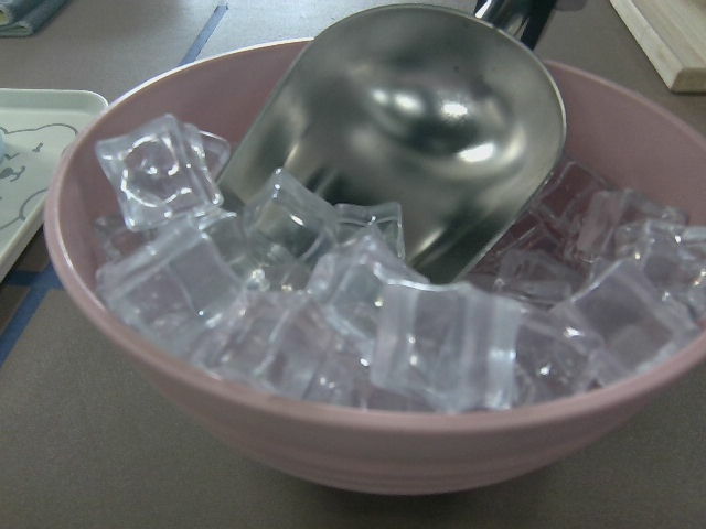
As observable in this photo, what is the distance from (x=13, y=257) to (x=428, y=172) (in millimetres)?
218

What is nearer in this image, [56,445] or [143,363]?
[143,363]

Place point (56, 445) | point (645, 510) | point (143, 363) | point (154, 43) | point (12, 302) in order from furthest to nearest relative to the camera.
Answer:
point (154, 43), point (12, 302), point (56, 445), point (645, 510), point (143, 363)

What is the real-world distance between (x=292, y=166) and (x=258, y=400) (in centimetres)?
11.1

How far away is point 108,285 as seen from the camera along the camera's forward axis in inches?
5.20

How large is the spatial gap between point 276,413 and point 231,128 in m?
0.150

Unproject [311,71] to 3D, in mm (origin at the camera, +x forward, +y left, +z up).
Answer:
(195, 16, 75)

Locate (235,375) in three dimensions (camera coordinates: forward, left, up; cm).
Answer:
(12.2, 2.8, -2.6)

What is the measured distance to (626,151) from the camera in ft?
0.619

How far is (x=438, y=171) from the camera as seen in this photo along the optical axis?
193 millimetres

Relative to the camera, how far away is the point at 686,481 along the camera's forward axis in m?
0.189

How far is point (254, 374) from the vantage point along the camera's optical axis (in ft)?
0.401

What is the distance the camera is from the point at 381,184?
193mm

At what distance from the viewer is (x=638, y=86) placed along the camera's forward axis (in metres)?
0.359

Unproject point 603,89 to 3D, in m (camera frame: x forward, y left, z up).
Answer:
(0.189, -0.092, 0.066)

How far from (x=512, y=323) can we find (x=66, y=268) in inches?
4.34

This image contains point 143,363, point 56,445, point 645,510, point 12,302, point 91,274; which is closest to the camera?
point 143,363

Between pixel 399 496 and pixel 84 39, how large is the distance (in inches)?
17.53

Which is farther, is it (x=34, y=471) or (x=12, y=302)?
(x=12, y=302)

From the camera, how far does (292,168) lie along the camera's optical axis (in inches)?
7.64

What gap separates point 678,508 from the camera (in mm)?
183

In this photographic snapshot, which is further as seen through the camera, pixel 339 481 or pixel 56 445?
pixel 56 445

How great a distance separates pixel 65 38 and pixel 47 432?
36.9cm
